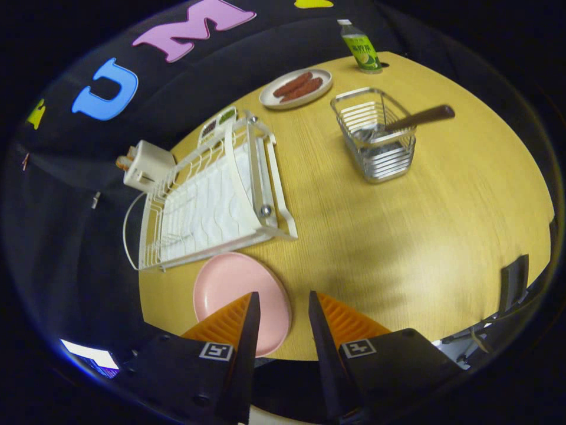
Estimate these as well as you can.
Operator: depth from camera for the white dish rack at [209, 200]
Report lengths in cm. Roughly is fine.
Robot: about 38 centimetres
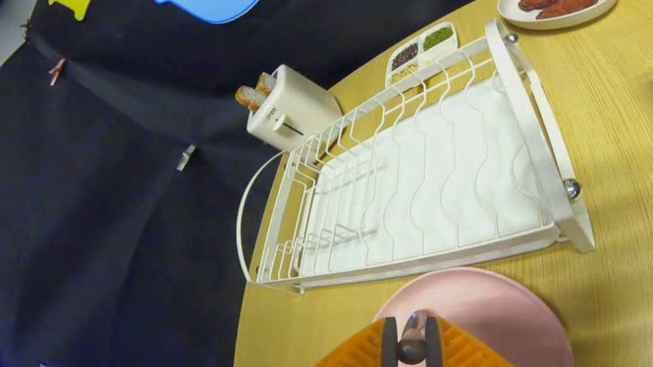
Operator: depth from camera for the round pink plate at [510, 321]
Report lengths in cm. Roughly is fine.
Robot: about 19 centimetres
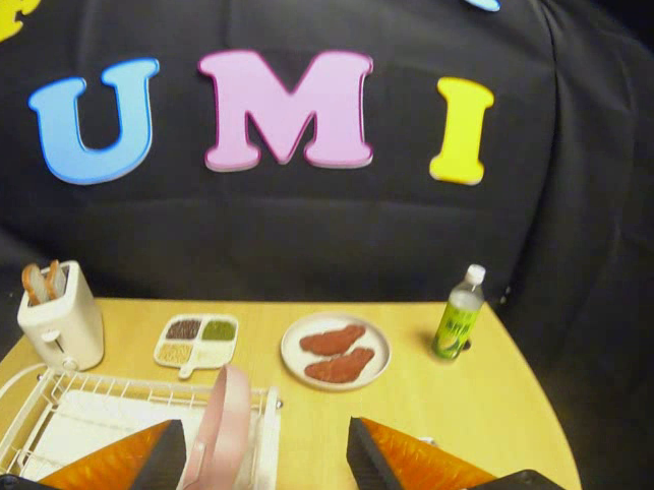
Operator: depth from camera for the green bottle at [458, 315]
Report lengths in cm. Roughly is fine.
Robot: about 50 centimetres
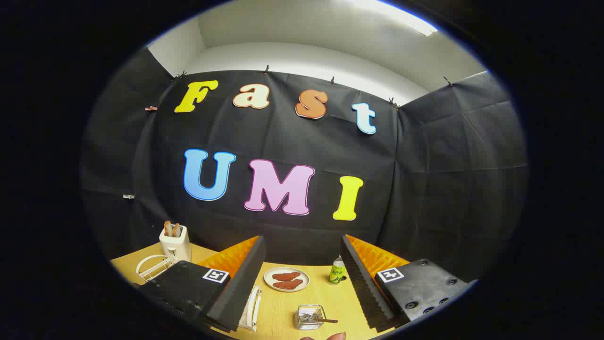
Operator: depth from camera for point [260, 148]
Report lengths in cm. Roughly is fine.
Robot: about 78 centimetres
